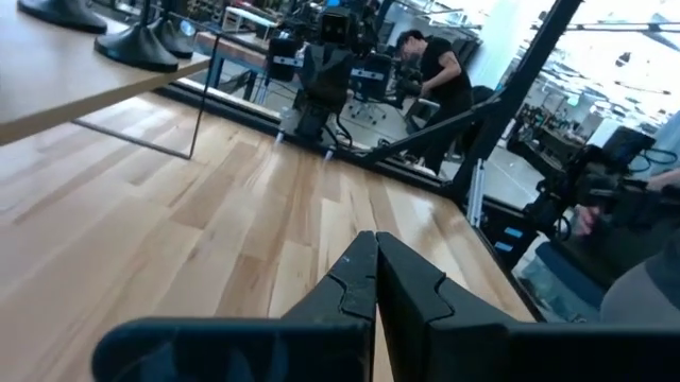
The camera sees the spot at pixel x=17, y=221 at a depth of 12 inches.
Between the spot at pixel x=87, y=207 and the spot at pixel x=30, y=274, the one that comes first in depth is the spot at pixel x=30, y=274.
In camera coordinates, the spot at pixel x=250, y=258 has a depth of 15 inches.
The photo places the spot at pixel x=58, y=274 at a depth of 11 inches.
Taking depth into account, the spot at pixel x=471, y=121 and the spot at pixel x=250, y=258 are 23 inches apart.
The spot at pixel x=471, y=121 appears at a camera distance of 29 inches.
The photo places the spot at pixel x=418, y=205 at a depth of 28 inches.
